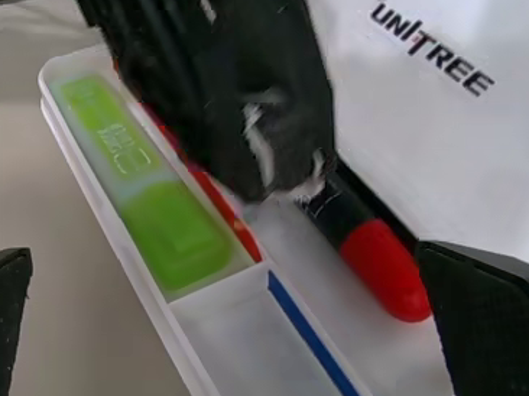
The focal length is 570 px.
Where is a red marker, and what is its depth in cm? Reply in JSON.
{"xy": [363, 239], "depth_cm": 17.6}
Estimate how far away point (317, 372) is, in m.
0.164
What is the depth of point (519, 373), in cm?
7.2
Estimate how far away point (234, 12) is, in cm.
12.2
